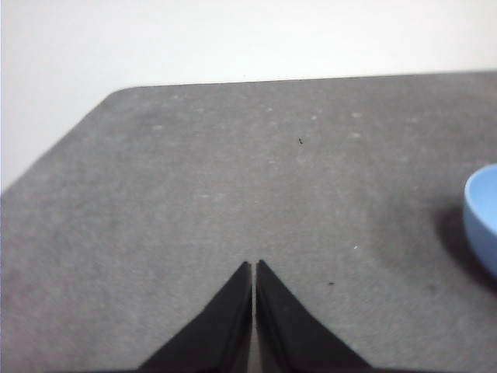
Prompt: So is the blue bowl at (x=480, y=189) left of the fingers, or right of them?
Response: right

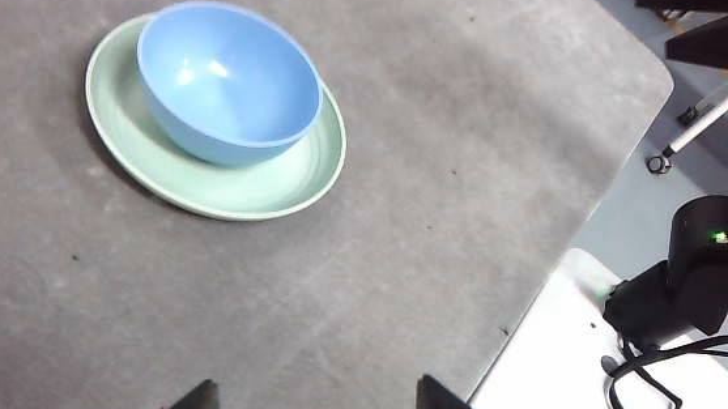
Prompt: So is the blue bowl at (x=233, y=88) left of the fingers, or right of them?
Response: left

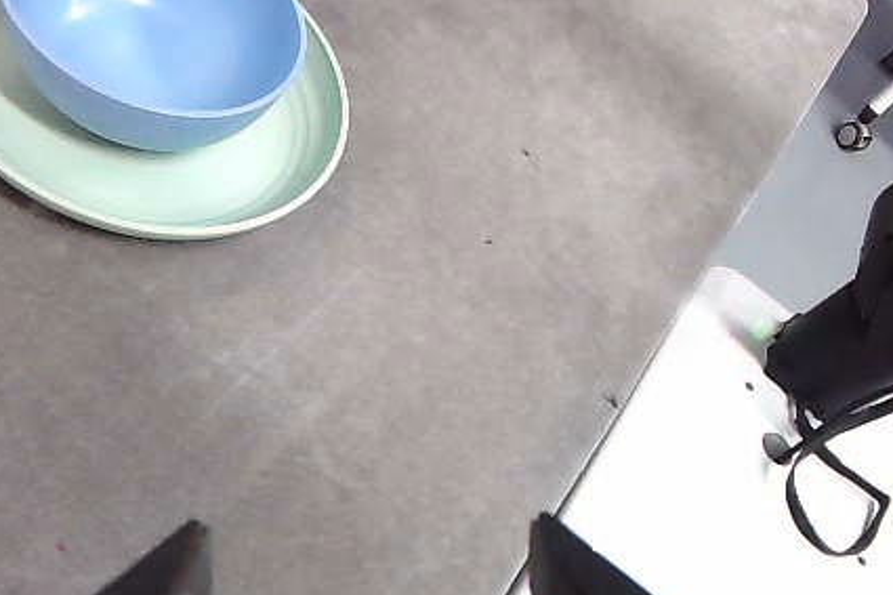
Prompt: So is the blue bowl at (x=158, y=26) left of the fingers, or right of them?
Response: left

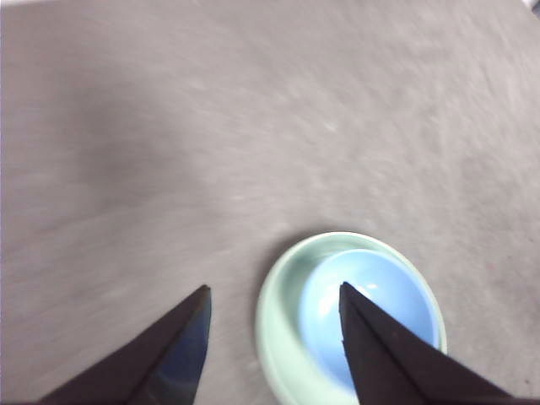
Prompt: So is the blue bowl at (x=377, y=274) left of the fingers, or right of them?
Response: right

